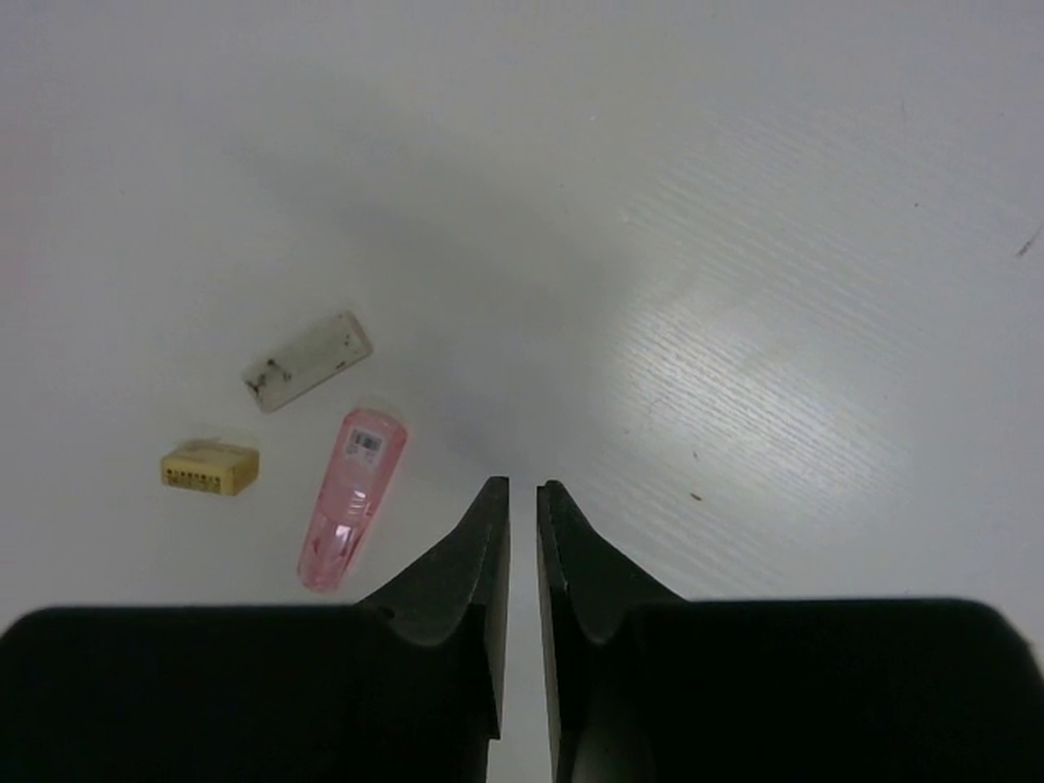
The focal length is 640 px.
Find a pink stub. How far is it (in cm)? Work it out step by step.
Position in the image: (371, 439)
Edge pixels: (314, 591), (381, 412)
Apparent size = sqrt((381 - 314)^2 + (591 - 412)^2) = 191 px
Physical size: about 8.7 cm
Depth = focal length * physical size / apparent size = 640 * 8.7 / 191 = 29.2 cm
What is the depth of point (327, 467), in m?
0.282
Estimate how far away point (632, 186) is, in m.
0.259
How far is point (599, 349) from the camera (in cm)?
26.7
